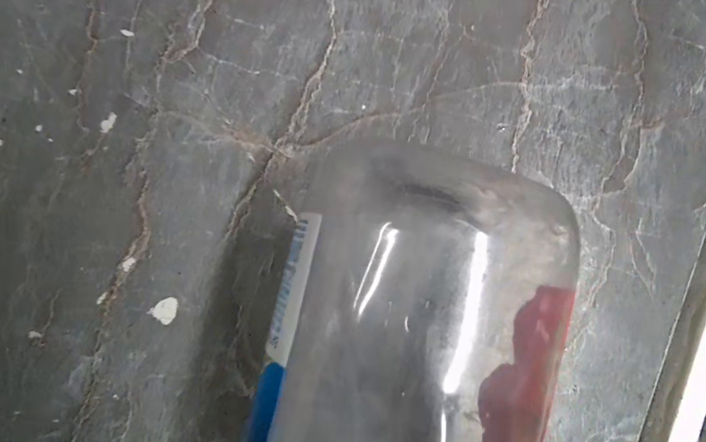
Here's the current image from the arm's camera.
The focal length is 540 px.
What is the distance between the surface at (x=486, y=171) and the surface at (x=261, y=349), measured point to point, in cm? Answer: 8.6 cm
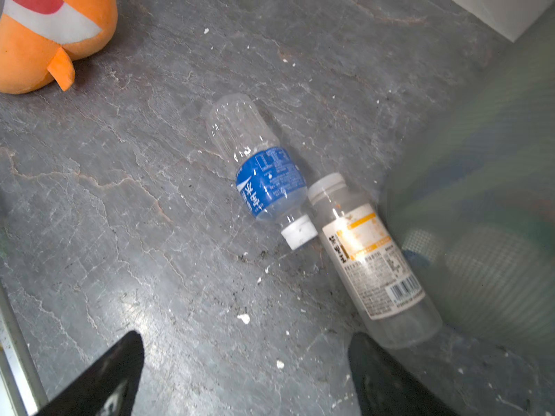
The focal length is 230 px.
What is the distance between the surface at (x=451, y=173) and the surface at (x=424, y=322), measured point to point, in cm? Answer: 10.9 cm
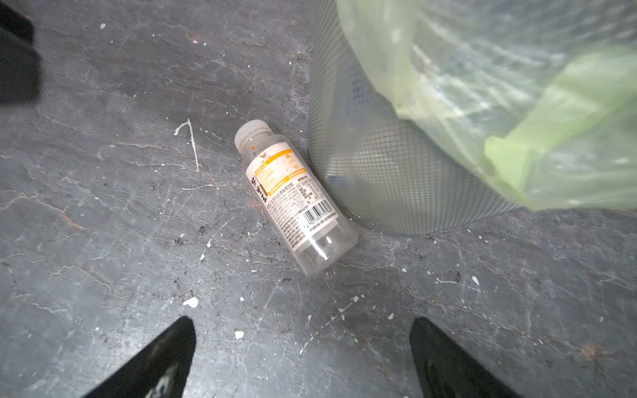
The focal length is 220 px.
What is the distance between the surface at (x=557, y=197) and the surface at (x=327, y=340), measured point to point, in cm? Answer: 19.3 cm
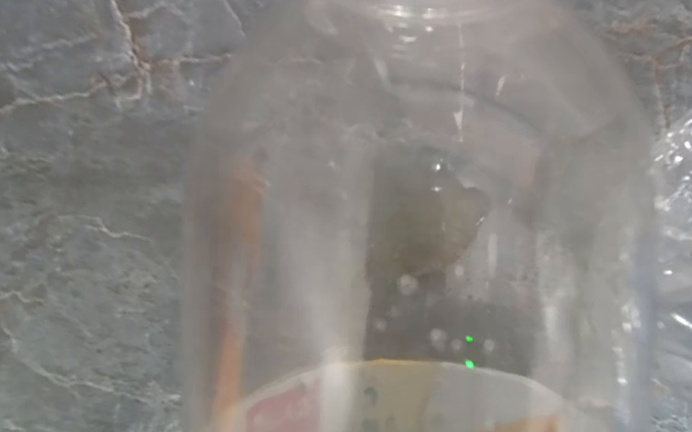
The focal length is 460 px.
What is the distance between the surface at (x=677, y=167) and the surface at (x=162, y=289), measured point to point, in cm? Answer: 11.7 cm
